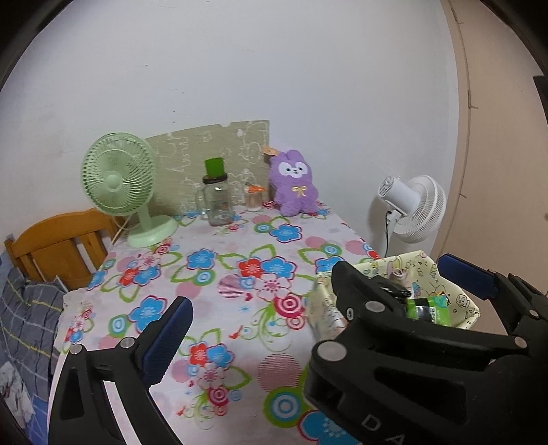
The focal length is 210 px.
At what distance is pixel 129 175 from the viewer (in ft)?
1.243

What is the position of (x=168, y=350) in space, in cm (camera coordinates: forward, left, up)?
(7.8, 4.9, -5.1)

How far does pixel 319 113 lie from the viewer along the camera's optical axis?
0.621 m

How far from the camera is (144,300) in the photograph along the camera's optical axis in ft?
1.129

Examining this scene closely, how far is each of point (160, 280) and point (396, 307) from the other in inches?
17.46

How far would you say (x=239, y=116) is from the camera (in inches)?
22.59

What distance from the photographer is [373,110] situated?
0.644 metres

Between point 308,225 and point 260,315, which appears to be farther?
point 308,225

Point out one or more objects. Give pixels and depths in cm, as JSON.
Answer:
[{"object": "green packet", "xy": [431, 308], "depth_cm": 18.6}]

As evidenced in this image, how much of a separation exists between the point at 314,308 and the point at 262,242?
0.271 m

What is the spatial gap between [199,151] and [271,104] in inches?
10.80

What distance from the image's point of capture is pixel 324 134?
26.20 inches

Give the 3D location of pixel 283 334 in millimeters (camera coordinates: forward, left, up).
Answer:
(291, -10, -142)

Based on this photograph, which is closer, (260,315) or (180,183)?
(260,315)

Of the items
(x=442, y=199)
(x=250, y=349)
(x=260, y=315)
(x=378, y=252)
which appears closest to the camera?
(x=250, y=349)

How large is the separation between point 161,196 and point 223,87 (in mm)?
414

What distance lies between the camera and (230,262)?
1.456 ft

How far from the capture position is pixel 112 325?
0.283 m
